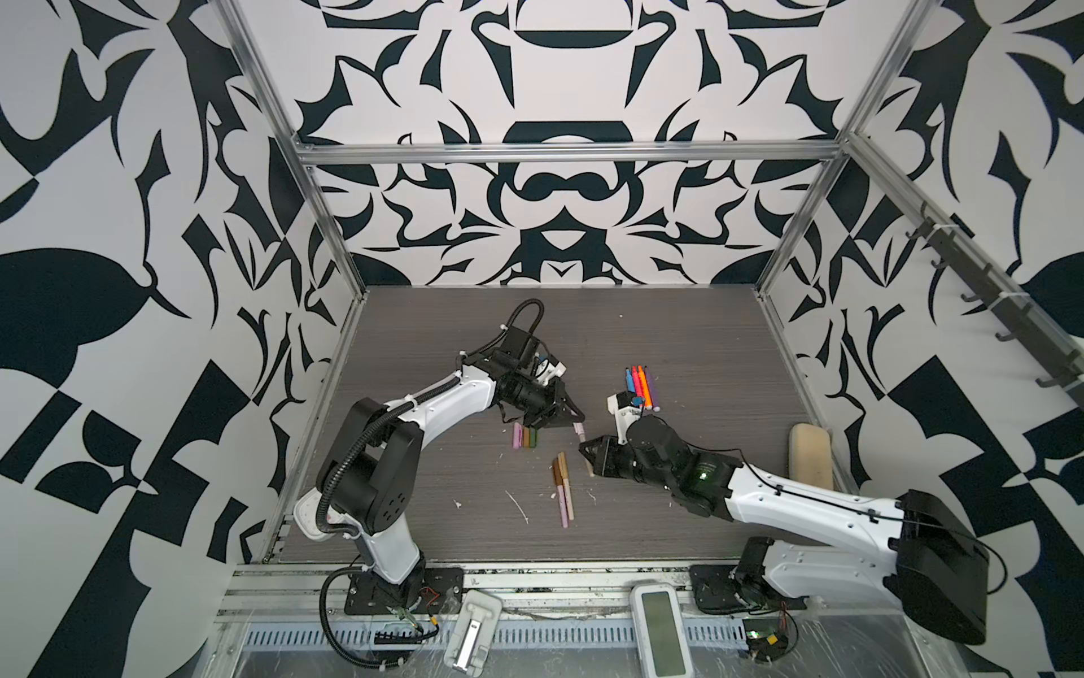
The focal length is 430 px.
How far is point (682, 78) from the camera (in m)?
0.852
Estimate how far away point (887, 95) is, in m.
0.840
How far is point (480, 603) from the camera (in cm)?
72.4
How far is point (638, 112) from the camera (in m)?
0.898
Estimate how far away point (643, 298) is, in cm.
126.1
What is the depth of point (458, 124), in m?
0.916
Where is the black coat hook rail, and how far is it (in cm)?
(1019, 319), 55.7 cm
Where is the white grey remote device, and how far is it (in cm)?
(472, 638), 68.7 cm
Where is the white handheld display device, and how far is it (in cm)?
(661, 638), 67.0 cm
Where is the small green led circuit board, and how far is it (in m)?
(766, 636), 0.715 m
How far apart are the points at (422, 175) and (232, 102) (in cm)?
36.7
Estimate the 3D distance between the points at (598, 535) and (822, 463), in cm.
47.3
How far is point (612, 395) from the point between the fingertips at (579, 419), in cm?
11.0
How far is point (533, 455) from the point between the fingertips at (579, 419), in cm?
15.2
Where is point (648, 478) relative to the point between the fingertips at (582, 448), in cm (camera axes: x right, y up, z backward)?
8.9, -0.7, 14.3
